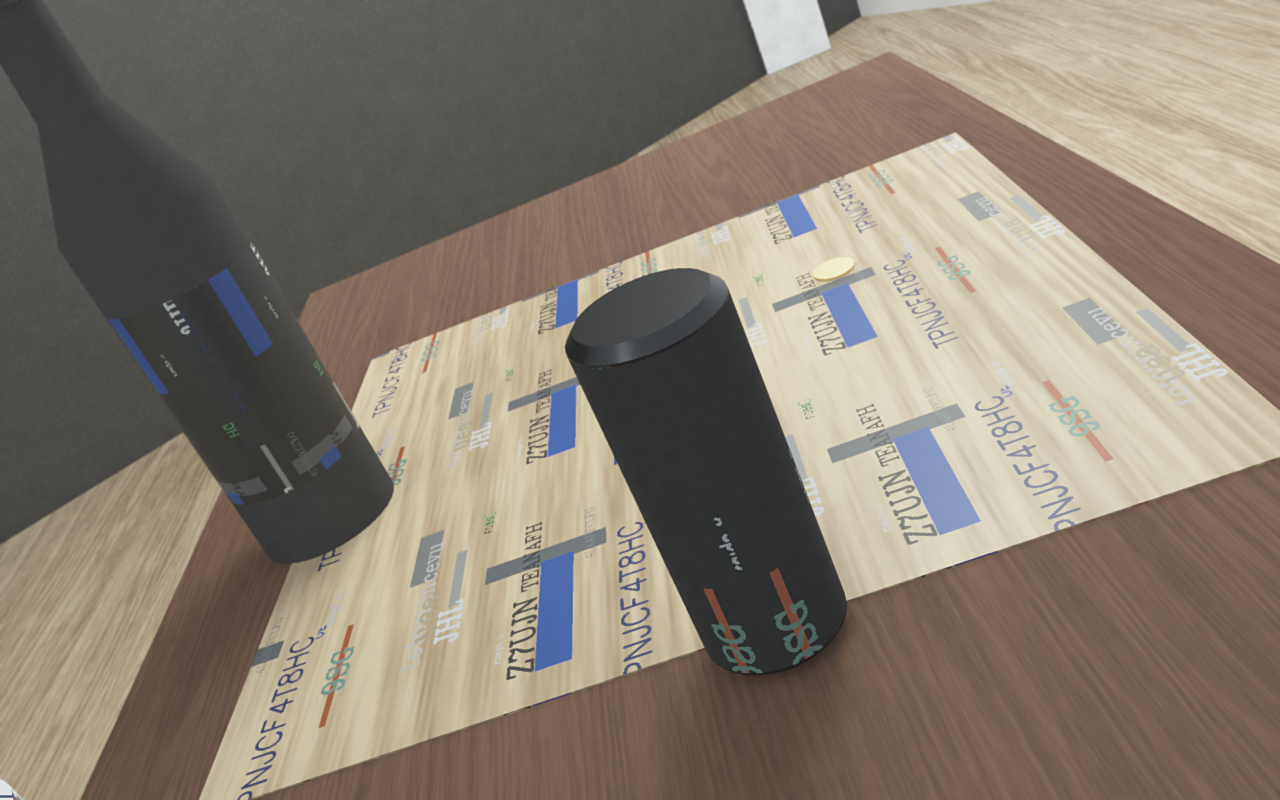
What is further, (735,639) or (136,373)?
(136,373)

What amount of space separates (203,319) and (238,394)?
0.040 m

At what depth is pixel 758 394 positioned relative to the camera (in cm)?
33.8

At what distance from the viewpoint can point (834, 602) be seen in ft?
1.226

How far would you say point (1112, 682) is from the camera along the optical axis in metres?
0.323

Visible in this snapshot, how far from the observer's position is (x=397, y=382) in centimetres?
73.4

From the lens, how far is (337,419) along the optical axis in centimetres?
56.5

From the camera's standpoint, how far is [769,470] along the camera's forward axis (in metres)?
0.343

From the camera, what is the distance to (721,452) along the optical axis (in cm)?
33.1

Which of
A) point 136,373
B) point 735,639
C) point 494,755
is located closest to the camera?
point 735,639

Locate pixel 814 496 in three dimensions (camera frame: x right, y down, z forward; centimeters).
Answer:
(7.1, 3.9, 45.3)

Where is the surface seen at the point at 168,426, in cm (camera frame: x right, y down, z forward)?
(-113.9, 6.4, 268.6)

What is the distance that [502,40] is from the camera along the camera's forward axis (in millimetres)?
2969

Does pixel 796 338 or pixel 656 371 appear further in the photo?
pixel 796 338

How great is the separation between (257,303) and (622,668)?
25.7 centimetres

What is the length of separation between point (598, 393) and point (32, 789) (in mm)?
1672

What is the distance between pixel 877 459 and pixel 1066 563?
4.07 inches
